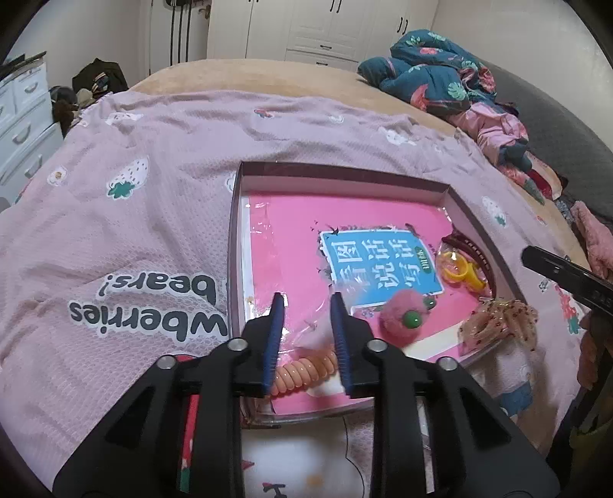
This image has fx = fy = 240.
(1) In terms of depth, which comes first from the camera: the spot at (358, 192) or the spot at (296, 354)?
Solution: The spot at (296, 354)
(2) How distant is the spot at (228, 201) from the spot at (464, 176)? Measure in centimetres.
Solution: 46.4 cm
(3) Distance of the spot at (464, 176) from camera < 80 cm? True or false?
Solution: True
